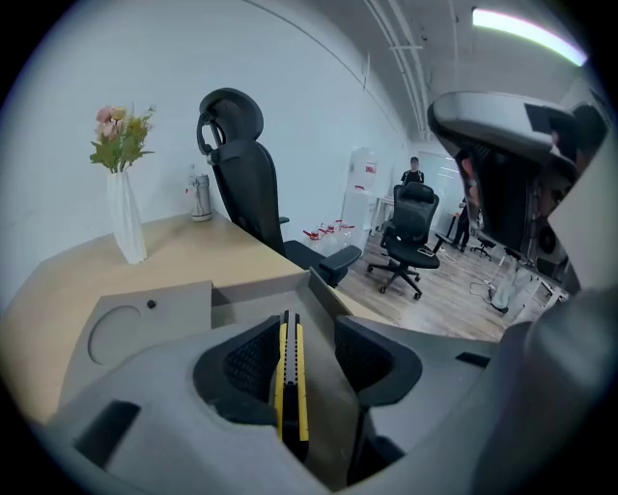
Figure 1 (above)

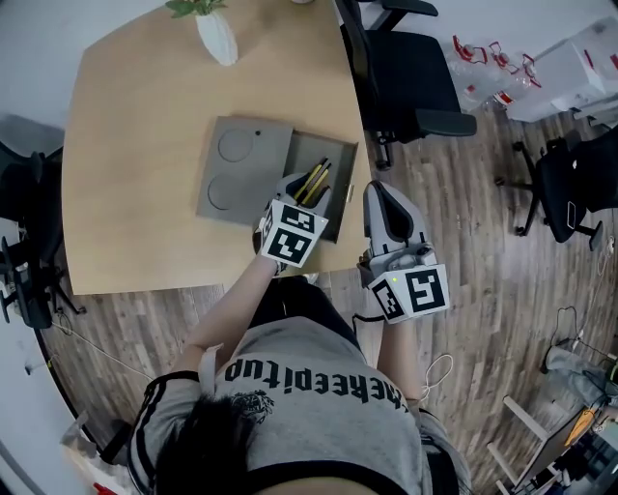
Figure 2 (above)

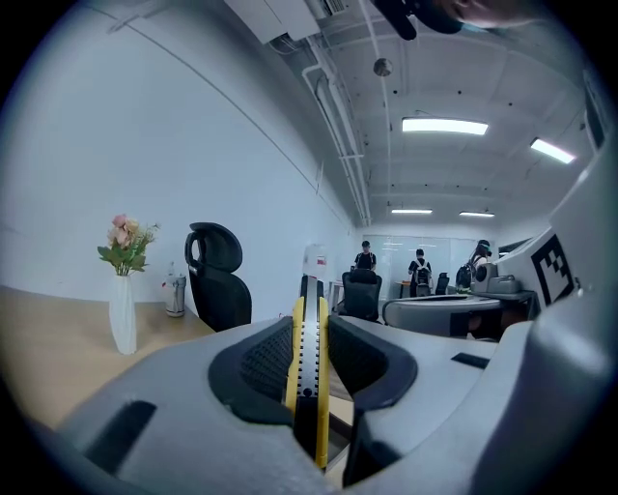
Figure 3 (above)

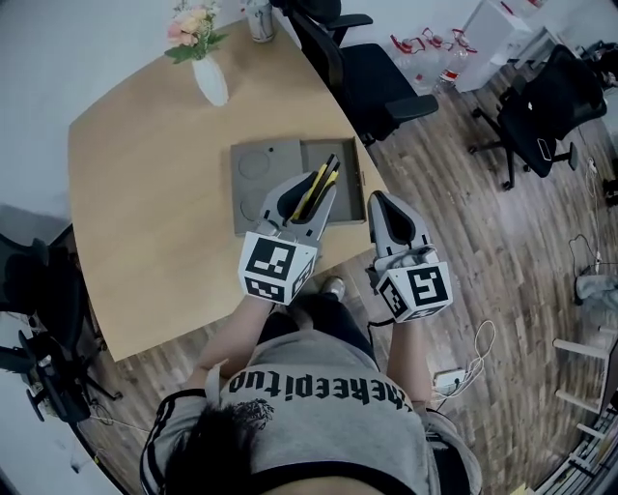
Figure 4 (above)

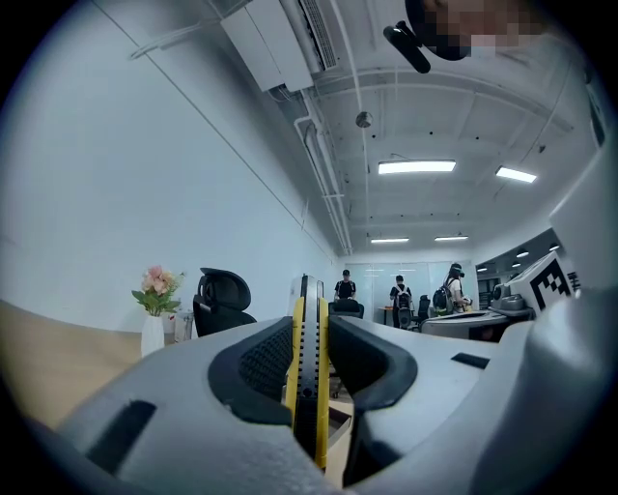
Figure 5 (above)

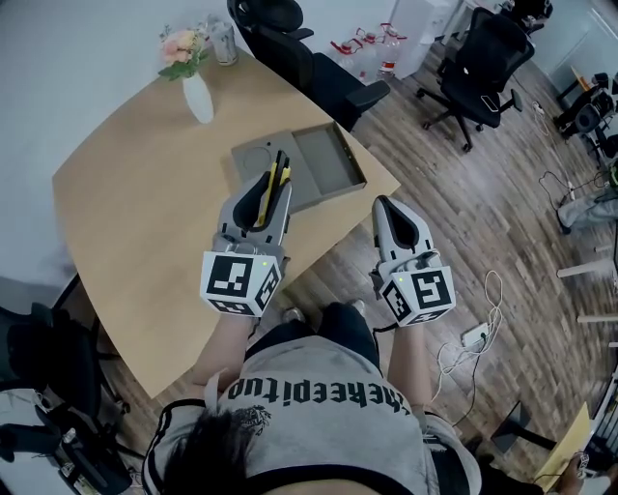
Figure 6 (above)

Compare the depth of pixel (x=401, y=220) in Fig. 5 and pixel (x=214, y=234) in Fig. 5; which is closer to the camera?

pixel (x=214, y=234) in Fig. 5

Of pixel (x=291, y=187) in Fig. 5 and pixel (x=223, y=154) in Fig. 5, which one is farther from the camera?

pixel (x=291, y=187) in Fig. 5

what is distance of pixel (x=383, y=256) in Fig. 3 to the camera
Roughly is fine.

~4.40 m

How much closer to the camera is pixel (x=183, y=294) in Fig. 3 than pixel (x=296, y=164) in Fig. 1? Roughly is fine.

0.47 m

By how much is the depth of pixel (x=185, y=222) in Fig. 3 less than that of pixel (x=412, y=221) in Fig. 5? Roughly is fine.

3.53 m

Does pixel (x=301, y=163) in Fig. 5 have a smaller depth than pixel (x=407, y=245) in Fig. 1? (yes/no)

no

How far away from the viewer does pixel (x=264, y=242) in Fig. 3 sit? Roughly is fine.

~1.21 m

